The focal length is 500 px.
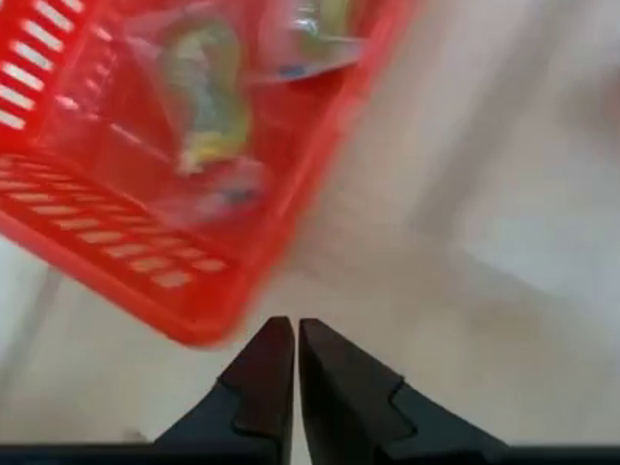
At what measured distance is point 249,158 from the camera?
0.147 metres

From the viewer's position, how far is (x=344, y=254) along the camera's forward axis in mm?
148

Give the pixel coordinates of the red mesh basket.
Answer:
[107, 139]

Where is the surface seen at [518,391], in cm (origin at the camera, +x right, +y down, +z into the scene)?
(5.6, 4.3, 14.1)

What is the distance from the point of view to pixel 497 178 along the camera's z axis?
0.147 meters

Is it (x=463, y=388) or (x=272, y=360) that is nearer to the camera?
(x=272, y=360)

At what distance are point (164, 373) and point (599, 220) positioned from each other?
0.427ft

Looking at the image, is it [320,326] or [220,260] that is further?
[220,260]

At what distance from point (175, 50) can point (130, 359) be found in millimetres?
97

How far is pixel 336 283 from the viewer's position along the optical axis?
0.147 metres

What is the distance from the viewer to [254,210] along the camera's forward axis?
0.479ft

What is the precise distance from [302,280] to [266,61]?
0.217 ft

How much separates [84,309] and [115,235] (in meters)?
0.049

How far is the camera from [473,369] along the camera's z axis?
0.142 meters

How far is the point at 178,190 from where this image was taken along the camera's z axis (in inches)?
5.89

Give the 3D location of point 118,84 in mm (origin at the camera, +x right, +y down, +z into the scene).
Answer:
(-61, -47, 154)

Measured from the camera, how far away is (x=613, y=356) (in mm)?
140
